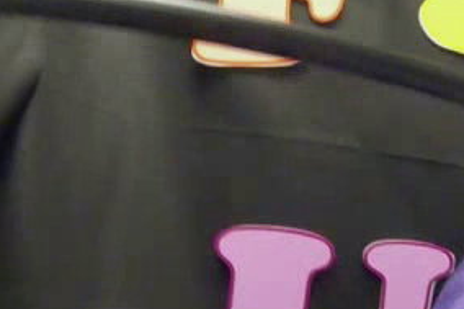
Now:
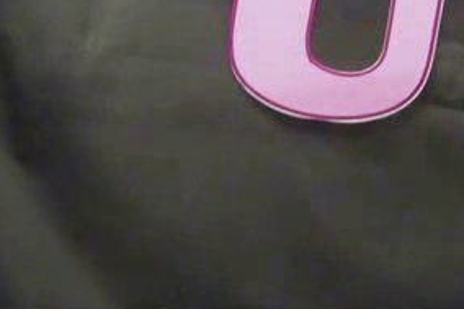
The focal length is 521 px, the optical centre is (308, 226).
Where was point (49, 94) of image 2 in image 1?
out of view
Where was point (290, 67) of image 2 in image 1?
out of view
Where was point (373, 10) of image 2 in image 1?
out of view
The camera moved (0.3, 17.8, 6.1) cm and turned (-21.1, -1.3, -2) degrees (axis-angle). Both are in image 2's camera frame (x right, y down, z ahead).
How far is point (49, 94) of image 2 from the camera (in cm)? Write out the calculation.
Same point in image 1: out of view, so can't triangulate
Depth: about 50.3 cm
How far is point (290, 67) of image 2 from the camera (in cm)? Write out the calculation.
Same point in image 1: out of view, so can't triangulate
Depth: about 56.1 cm
